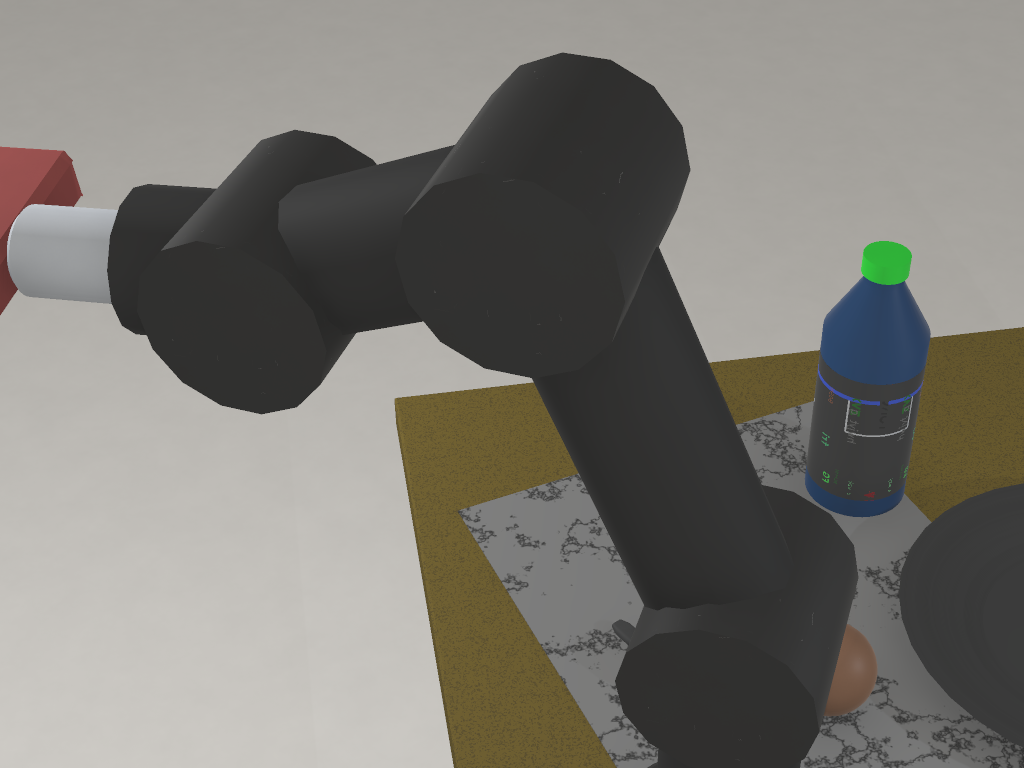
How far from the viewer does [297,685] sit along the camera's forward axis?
225.5 centimetres

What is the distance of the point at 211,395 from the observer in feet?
2.58

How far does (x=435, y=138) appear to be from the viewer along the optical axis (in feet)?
11.18

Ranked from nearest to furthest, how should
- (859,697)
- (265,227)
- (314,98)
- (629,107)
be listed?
(629,107), (265,227), (859,697), (314,98)

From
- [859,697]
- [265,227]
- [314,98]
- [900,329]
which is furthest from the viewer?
[314,98]

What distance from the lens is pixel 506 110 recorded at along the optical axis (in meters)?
0.67

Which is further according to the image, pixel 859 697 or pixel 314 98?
pixel 314 98

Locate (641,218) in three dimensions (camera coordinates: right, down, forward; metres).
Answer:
(0.051, -0.065, 0.655)

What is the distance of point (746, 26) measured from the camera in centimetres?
377.9

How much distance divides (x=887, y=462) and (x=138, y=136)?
2595mm

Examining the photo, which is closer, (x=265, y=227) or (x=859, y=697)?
(x=265, y=227)

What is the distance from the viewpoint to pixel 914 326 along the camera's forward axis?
3.483 ft

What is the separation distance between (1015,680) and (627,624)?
23.8 cm

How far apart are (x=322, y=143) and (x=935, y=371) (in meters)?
0.63

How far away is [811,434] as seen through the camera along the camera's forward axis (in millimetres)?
1138

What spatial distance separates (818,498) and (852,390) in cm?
10.3

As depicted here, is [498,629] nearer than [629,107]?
No

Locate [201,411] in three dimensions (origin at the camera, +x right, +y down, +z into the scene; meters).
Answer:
(-0.504, 0.045, 2.722)

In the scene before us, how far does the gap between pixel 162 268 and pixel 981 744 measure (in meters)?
0.56

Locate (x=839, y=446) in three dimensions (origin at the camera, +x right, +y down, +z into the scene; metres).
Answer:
(0.217, 0.041, 1.110)

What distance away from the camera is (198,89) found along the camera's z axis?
141.31 inches

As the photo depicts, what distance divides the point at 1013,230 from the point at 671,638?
254.2cm

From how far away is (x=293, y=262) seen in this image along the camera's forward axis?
0.73 metres
